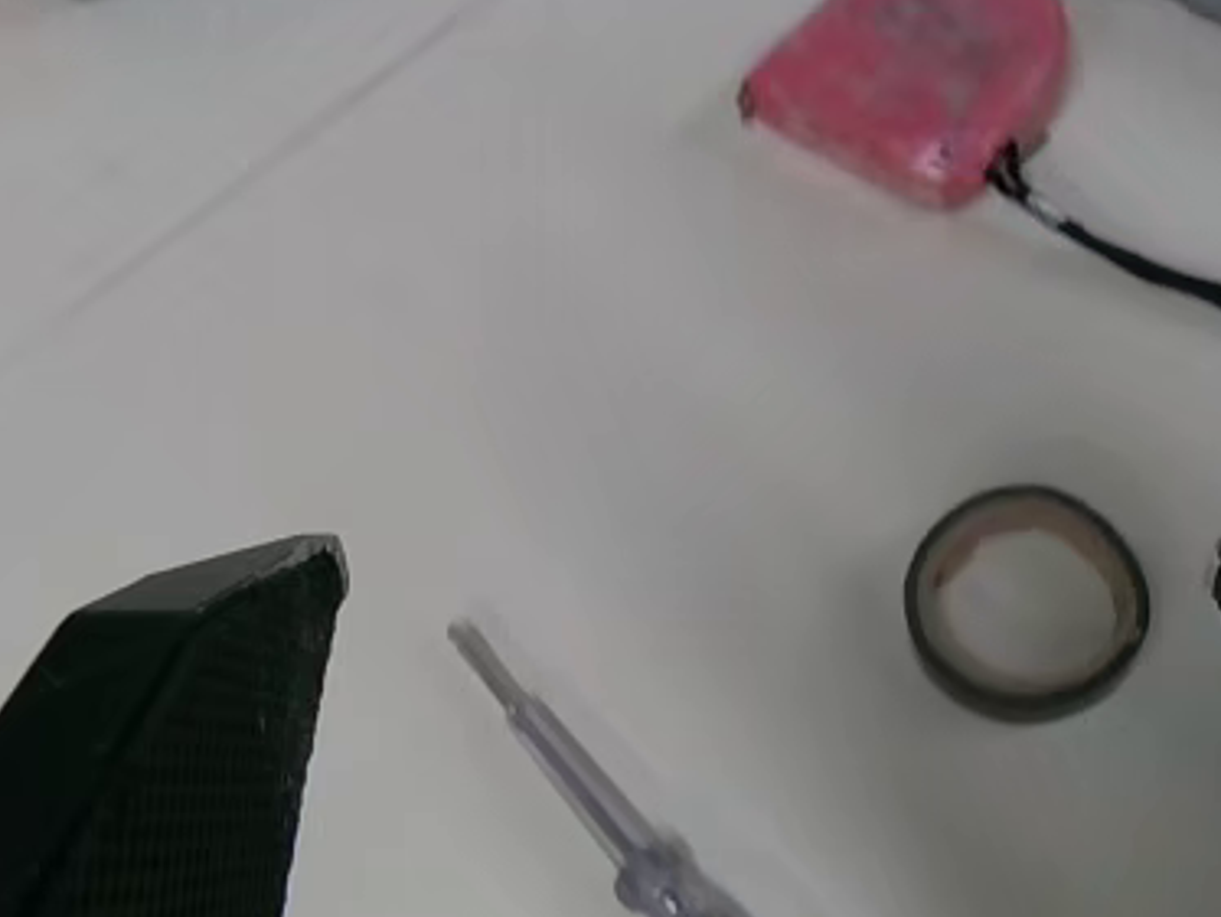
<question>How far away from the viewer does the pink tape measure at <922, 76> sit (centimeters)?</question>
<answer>27.5</answer>
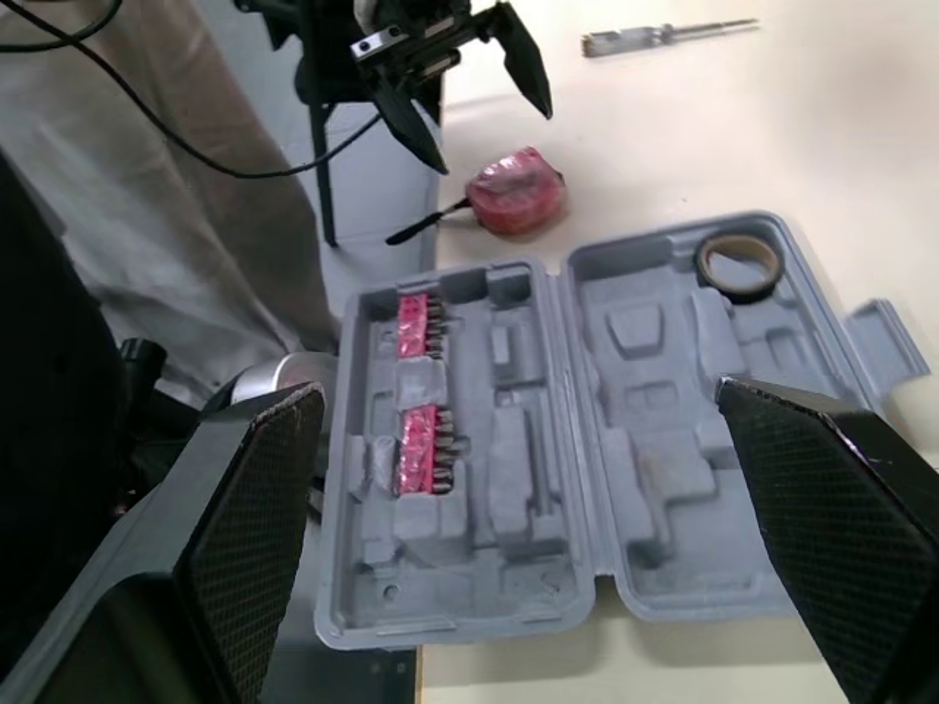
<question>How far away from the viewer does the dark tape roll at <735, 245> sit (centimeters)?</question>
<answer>31.1</answer>
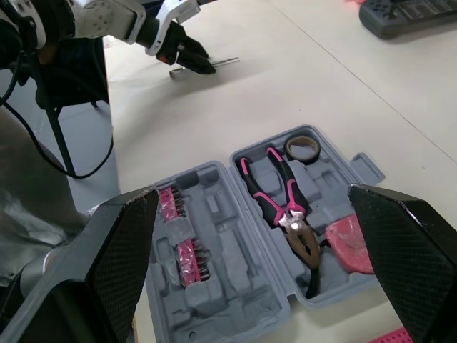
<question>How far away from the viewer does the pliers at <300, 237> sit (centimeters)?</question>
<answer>27.7</answer>
